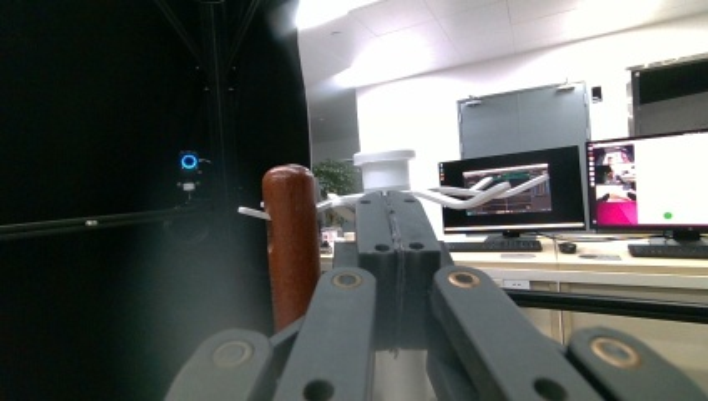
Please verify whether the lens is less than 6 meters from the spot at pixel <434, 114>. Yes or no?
Yes.
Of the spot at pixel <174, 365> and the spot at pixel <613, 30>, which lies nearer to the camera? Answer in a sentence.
Comparing the spot at pixel <174, 365> with the spot at pixel <613, 30>, the nearer to the camera is the spot at pixel <174, 365>.
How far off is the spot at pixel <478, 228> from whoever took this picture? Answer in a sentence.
From where the picture was taken, the spot at pixel <478, 228> is about 1.65 meters away.
